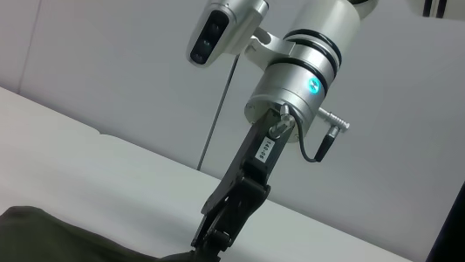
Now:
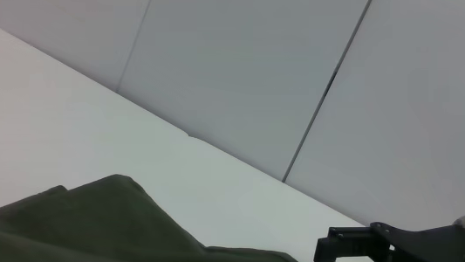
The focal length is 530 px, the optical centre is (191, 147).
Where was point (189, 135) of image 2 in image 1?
[101, 133]
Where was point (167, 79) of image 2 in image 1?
[72, 77]
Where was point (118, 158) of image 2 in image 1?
[27, 175]
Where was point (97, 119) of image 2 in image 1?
[0, 131]
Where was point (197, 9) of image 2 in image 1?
[94, 3]
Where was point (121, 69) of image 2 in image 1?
[21, 69]
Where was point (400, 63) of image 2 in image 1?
hidden
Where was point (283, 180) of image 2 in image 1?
[198, 168]
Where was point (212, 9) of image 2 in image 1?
[109, 2]
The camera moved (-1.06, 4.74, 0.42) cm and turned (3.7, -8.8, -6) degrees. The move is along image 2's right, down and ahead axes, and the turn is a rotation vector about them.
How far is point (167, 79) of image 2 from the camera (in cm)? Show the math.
Same point in image 1: (72, 77)
Lens distortion: small
Without the rotation = (72, 77) rotated by (-3.7, 8.8, 6) degrees = (162, 105)
Shift in y = 105 − 79 = 26 px
Pixels from centre = 105 − 147 = -42 px
Depth = (focal length × move down − pixels from centre × move ahead) ÷ shift = (530 × 4.74 − (-42) × 0.42) ÷ 26 = (2512.2 − (-17.64)) ÷ 26 = 2529.84 ÷ 26 = 97.3 cm
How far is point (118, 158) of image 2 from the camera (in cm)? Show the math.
Same point in image 1: (27, 175)
Lens distortion: small
Without the rotation = (27, 175) rotated by (-3.7, 8.8, 6) degrees = (108, 195)
Shift in y = 195 − 158 = 37 px
Pixels from centre = 195 − 147 = 48 px
Depth = (focal length × move down − pixels from centre × move ahead) ÷ shift = (530 × 4.74 − 48 × 0.42) ÷ 37 = (2512.2 − 20.16) ÷ 37 = 2492.04 ÷ 37 = 67.4 cm
